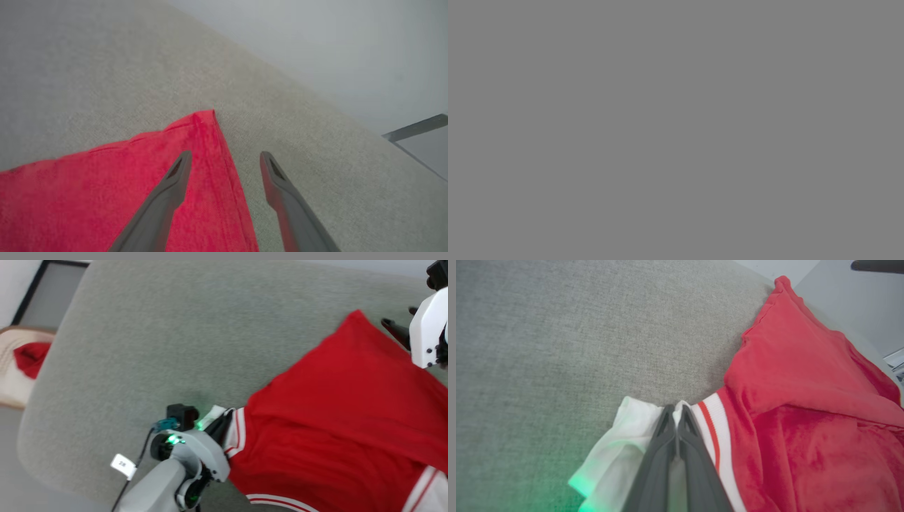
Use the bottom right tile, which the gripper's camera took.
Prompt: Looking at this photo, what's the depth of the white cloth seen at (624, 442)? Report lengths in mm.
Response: 77 millimeters.

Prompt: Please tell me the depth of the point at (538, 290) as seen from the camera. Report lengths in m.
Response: 0.103 meters.

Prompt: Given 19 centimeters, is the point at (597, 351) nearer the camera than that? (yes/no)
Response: Yes.

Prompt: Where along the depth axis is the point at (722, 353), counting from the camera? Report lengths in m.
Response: 0.133 meters.

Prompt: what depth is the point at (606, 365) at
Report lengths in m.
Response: 0.098 meters.

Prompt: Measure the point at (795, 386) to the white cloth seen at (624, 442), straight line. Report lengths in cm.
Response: 13.3 centimeters.

